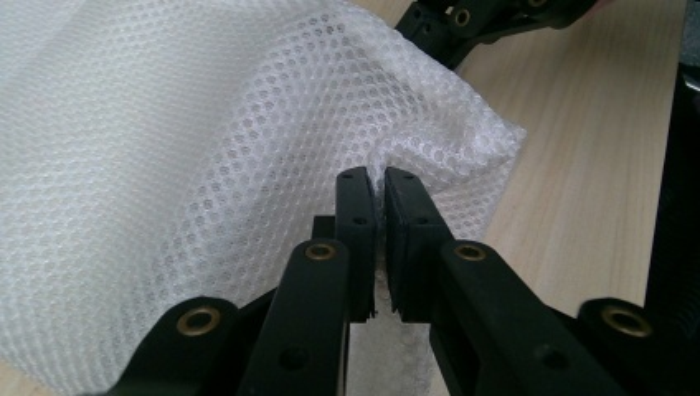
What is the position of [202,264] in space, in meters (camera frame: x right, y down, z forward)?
(-0.039, 0.017, 0.093)

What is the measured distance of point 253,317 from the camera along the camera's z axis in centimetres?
6.7

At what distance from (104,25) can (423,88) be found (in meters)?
0.13

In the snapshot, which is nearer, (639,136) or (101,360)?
(101,360)

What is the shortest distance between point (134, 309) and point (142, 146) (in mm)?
57

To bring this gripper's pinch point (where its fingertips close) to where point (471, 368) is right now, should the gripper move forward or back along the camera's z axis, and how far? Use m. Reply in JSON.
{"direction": "back", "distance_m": 0.046}

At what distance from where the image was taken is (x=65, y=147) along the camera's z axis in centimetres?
12.1

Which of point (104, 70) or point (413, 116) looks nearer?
point (413, 116)

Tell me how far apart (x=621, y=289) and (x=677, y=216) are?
0.05 meters

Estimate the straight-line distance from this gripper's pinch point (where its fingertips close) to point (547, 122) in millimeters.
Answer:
102

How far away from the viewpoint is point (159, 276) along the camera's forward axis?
94 mm

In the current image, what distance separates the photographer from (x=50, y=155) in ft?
0.39

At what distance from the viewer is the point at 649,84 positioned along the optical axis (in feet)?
0.58

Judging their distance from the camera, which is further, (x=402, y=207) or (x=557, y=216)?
(x=557, y=216)

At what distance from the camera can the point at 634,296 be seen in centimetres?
14.1

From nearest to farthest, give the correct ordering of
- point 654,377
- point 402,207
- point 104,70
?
point 654,377
point 402,207
point 104,70

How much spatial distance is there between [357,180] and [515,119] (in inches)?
4.05

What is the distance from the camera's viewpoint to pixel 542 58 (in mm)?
175

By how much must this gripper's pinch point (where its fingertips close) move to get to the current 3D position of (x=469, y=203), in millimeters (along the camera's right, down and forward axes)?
(29, 0, 5)

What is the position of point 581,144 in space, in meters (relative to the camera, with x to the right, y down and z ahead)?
(0.105, -0.024, 0.161)

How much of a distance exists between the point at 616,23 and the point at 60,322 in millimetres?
268

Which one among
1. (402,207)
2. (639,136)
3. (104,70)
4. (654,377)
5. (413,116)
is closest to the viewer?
(654,377)

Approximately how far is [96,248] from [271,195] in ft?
0.18

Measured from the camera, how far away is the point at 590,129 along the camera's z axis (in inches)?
6.45

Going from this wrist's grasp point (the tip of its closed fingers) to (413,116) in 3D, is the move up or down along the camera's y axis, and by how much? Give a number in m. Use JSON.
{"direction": "up", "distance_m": 0.026}

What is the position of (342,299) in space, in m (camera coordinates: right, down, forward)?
(-0.001, 0.017, 0.060)

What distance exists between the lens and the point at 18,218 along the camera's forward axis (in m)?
0.10
